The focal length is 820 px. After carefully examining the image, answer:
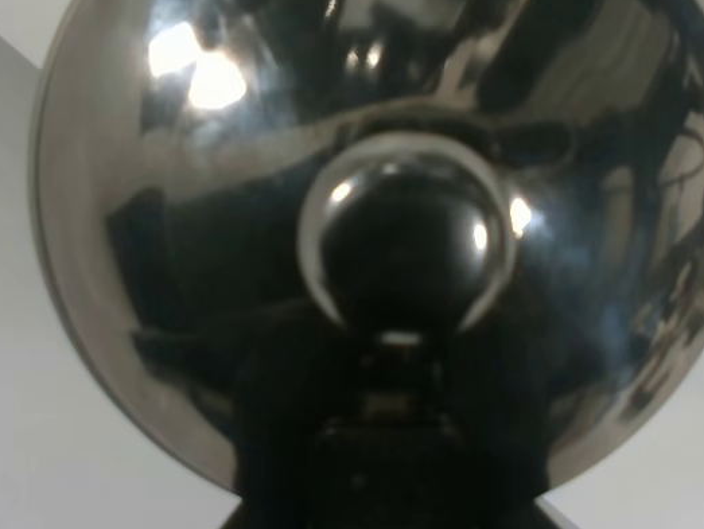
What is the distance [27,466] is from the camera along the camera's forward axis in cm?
35.0

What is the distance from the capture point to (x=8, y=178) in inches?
14.02

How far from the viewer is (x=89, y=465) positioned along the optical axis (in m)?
0.366

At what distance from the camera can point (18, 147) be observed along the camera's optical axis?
359 millimetres

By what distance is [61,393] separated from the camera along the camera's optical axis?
36.1cm

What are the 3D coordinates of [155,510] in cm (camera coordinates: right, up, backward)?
(-9.1, -11.4, -38.2)

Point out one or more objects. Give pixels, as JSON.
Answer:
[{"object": "stainless steel teapot", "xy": [386, 115]}]

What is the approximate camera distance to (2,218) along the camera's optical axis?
1.158ft

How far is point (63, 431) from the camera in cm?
36.0

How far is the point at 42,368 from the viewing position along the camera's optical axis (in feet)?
1.172

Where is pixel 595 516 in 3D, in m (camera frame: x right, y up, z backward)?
(0.105, -0.109, -0.357)
